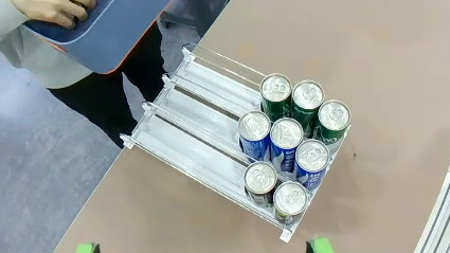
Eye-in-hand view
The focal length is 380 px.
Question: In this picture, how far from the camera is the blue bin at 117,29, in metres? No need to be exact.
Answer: 0.53 metres

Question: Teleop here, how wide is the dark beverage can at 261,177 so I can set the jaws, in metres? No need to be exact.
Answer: 0.05 metres

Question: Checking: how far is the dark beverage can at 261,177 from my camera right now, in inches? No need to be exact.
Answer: 23 inches

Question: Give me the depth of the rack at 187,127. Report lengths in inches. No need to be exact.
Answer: 30 inches

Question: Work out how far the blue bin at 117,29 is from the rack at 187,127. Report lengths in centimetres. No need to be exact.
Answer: 28 centimetres

